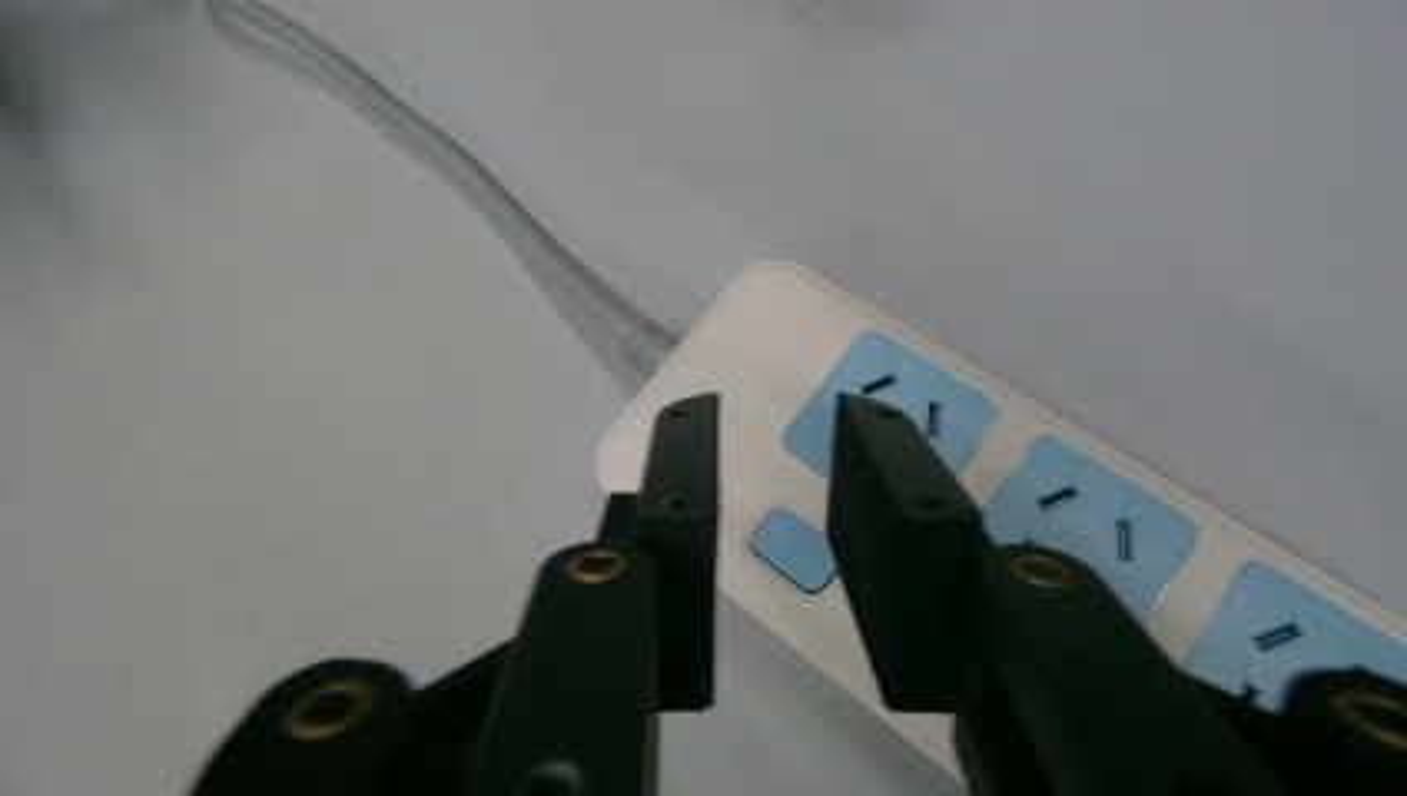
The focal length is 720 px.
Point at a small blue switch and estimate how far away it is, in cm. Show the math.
Pixel: (794, 548)
Opposite edges: (778, 573), (813, 529)
Size in pixels = √((813 − 778)² + (573 − 529)²) = 56 px
Physical size ≈ 1.1 cm
Depth = focal length × physical size / size in pixels = 720 × 1.1 / 56 = 14.1 cm
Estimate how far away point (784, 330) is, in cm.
16.5
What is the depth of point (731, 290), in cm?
17.1
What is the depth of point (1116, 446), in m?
0.17
